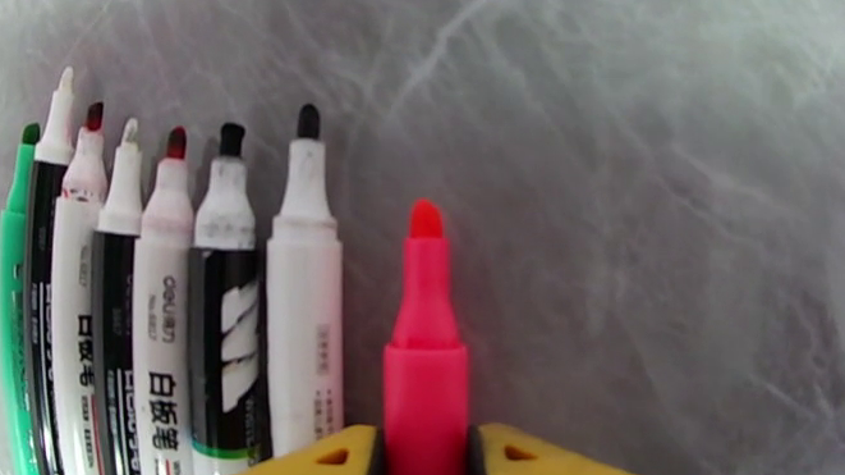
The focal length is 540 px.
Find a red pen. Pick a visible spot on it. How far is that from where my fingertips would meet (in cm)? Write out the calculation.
Where the fingertips would meet: at (443, 444), depth ≈ 9.0 cm
Red pen: at (426, 354), depth ≈ 8.4 cm
Forward = object depth − fingertip depth = 8.4 − 9.0 = -0.6 cm
Right of the fingertips ≈ -0.3 cm
Down from the fingertips ≈ -2.0 cm
Total distance = √(forward² + right² + down²) = √((-0.6)² + (-0.3)² + (-2.0)²) = 2.1 cm
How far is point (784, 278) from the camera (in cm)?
9.1
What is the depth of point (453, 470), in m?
0.08
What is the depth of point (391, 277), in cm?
10.6
